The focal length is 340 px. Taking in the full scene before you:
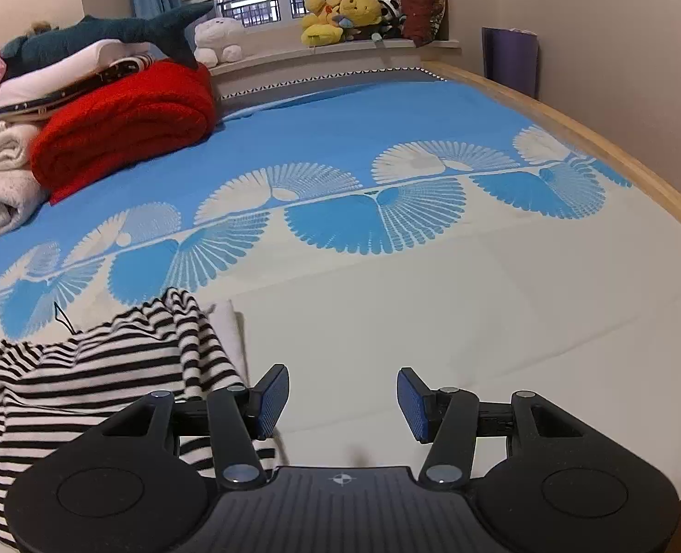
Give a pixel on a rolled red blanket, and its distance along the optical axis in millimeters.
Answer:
(125,121), 709 millimeters

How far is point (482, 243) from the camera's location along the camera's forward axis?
39.9 cm

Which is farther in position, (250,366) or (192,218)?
(192,218)

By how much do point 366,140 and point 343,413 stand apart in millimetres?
576

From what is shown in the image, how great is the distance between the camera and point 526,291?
33.3 cm

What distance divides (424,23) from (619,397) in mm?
1437

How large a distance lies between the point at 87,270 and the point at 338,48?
1.197m

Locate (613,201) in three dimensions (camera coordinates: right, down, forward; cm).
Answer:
(45.2, -13.3, 43.1)

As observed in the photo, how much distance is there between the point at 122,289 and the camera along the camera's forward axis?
1.421 feet

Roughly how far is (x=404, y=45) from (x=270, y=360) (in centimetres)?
138.2

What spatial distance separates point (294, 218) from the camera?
491 mm

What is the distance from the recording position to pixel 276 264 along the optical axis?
419mm

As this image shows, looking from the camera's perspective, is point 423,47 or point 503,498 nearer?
point 503,498

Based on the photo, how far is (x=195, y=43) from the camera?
107.0 cm

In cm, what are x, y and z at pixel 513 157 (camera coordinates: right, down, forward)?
(32.4, -23.0, 56.5)

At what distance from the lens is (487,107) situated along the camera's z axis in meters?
0.769

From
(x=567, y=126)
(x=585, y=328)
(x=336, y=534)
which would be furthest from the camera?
(x=567, y=126)

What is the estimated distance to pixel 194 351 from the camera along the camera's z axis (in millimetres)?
274
